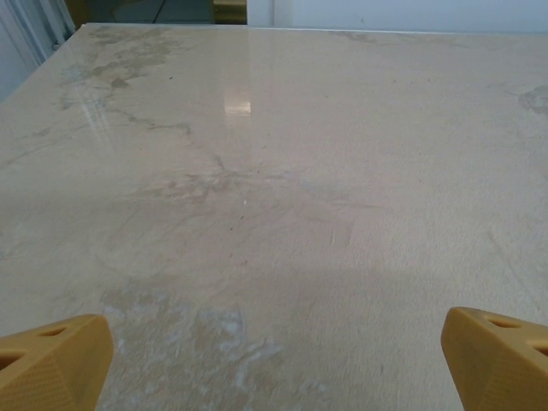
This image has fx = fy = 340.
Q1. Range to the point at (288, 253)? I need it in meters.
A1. 0.185 m.

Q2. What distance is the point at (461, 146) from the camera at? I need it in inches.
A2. 9.7 in.

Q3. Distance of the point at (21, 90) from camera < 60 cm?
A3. Yes.

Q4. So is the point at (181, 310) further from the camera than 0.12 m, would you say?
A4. Yes.

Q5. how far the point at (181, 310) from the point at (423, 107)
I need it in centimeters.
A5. 25.0 cm.

